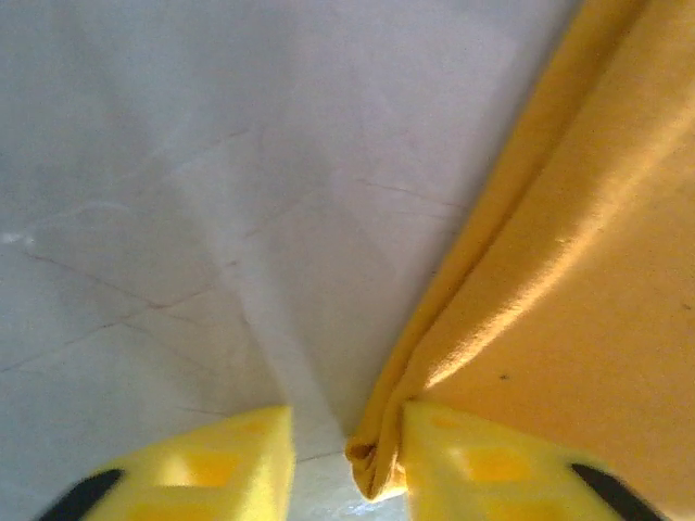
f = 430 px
the point at (32, 413) z-depth: 7 centimeters.
deeper of the point at (691, 151) and the point at (59, 307): The point at (691, 151).
sensor-to-point at (356, 45) distance: 7 centimeters.
the point at (629, 271) / the point at (32, 413) distance: 13 centimeters.
viewer distance to the point at (349, 116): 7 centimeters.
the point at (616, 405) depth from viewpoint: 12 centimeters.
camera depth of the point at (629, 271): 10 centimeters.
line length the point at (349, 116) to the point at (691, 151): 8 centimeters.
